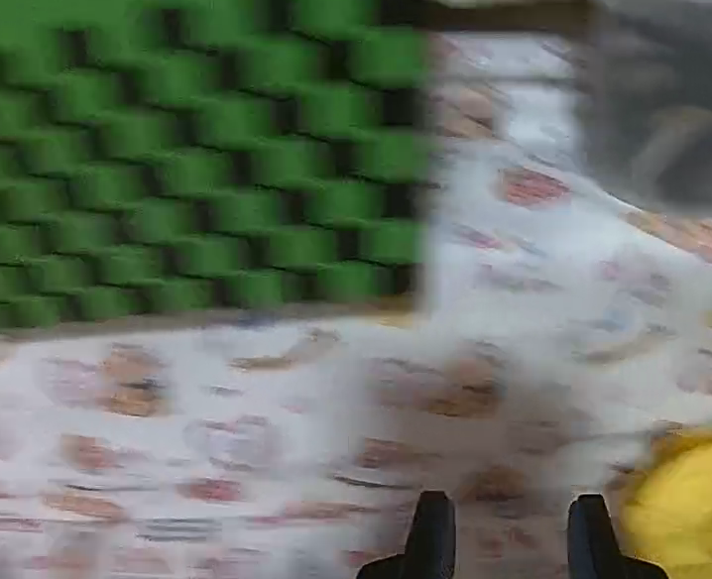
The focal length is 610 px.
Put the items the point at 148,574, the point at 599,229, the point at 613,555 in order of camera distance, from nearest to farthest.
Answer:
1. the point at 613,555
2. the point at 599,229
3. the point at 148,574

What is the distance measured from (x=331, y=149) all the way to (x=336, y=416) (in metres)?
0.118

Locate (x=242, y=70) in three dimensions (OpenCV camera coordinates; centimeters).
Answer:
(-2.9, -5.2, 14.0)

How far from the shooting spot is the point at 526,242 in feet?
0.662

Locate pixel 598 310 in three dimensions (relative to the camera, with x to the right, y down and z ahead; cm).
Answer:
(8.8, 0.7, 21.1)

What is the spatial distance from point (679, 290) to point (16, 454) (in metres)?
0.295

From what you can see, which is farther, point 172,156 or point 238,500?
point 238,500

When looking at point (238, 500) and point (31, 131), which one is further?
point (238, 500)

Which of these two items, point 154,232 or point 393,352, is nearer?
point 154,232

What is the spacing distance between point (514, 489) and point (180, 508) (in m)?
0.161

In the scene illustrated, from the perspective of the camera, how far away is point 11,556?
0.268 meters

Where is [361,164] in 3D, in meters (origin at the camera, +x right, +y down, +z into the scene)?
(0.001, -0.032, 0.155)

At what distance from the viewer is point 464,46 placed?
0.268 m

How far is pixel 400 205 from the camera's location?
16.2cm

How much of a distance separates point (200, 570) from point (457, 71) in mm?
259

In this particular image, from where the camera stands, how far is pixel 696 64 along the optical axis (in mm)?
178

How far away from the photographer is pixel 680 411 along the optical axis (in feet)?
0.796

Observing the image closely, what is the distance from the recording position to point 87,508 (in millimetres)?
276

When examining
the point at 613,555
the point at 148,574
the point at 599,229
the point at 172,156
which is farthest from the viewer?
the point at 148,574

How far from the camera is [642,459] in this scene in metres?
0.257

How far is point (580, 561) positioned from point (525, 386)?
0.139 metres

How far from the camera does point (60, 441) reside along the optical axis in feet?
0.794

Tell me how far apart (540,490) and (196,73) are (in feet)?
0.760
